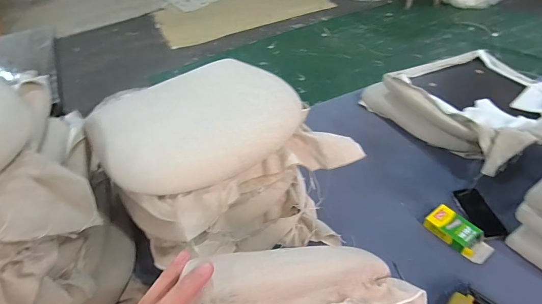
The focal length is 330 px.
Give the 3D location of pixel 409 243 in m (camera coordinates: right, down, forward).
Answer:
(0.363, 0.240, 0.854)

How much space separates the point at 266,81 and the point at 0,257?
56.8 centimetres

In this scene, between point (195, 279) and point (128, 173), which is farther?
point (128, 173)

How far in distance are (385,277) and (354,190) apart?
0.52m

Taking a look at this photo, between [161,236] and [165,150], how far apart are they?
24.6cm

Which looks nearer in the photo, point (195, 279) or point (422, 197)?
point (195, 279)

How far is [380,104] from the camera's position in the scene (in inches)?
48.65

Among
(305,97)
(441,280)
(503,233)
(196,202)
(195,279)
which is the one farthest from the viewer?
(305,97)

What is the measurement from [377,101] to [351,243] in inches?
23.86

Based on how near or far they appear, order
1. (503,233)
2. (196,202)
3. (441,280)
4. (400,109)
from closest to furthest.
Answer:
(196,202)
(441,280)
(503,233)
(400,109)

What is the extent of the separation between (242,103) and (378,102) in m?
0.74

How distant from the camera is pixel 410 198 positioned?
95.0 cm

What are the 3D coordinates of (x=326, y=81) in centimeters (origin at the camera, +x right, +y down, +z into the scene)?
(47.0, -59.9, 274.6)

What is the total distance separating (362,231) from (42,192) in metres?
0.74

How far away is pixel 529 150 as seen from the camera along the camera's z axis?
106.5cm

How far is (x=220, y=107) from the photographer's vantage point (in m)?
0.68

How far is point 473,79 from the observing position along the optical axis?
1214mm

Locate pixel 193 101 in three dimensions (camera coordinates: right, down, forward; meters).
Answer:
(-0.170, -0.110, 0.715)

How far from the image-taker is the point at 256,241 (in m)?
0.85

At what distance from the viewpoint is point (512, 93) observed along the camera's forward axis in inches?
43.28

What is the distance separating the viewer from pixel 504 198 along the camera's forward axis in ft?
3.04

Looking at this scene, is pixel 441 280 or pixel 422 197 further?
pixel 422 197

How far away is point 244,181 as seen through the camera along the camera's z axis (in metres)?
0.64
